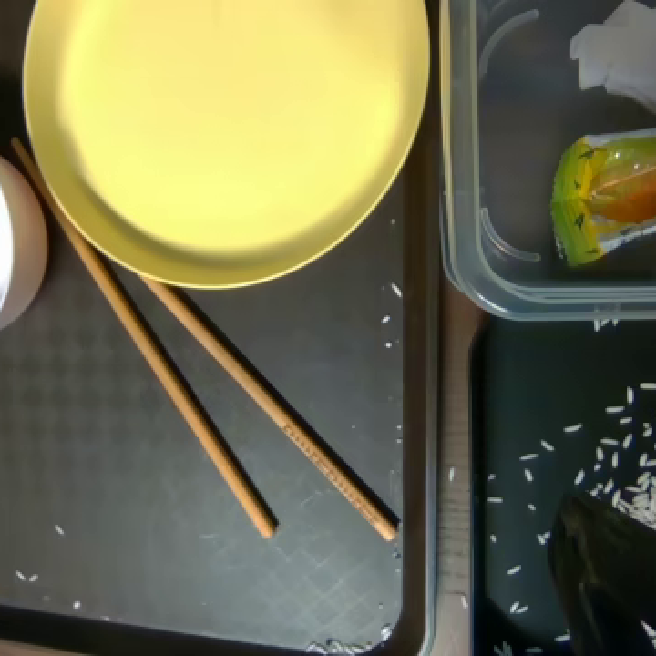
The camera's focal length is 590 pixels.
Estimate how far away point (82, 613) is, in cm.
33.5
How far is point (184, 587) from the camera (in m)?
0.315
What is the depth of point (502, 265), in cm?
24.8
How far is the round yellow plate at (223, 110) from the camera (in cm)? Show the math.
True size ≈ 17.6 cm
Edge pixels: (33, 143), (410, 143)
Size in the image = 410 − 33 = 377 px
Depth = focal length × true size / size in the image = 590 × 17.6 / 377 = 27.5 cm
